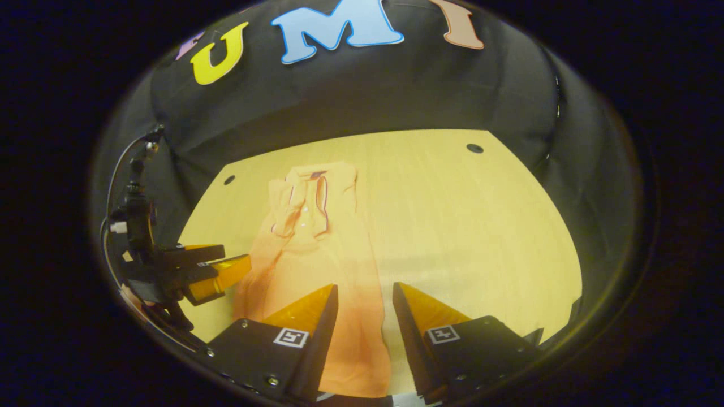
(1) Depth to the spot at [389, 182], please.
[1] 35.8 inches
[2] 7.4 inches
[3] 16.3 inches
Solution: [3] 16.3 inches
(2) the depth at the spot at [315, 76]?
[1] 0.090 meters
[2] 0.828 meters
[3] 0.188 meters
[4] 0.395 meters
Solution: [4] 0.395 meters
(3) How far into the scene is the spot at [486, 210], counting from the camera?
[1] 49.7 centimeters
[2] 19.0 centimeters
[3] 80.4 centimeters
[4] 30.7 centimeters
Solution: [4] 30.7 centimeters
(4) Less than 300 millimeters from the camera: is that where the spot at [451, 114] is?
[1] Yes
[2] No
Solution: [2] No
